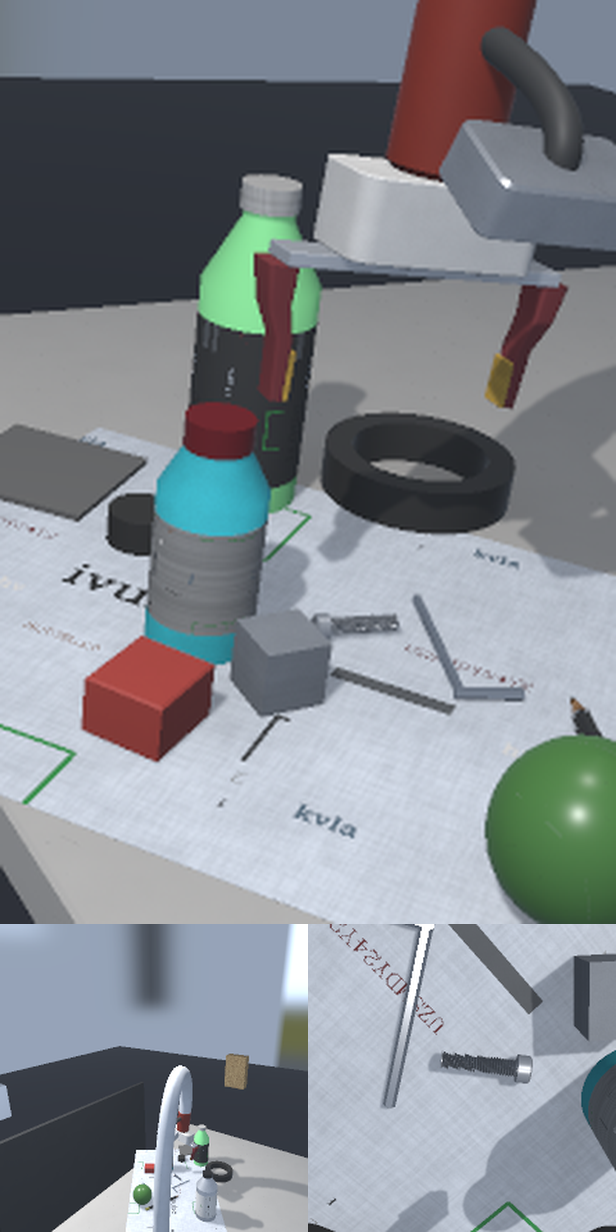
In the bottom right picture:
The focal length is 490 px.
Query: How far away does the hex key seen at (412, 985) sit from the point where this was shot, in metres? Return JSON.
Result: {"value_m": 0.208}
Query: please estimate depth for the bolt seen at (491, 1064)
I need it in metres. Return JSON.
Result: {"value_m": 0.213}
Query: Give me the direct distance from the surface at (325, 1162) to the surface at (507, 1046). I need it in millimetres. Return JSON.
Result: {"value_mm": 102}
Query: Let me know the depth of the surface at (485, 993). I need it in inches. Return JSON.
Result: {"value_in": 8.4}
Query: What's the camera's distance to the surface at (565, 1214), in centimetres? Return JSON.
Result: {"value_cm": 24.8}
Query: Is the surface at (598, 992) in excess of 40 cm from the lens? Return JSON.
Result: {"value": false}
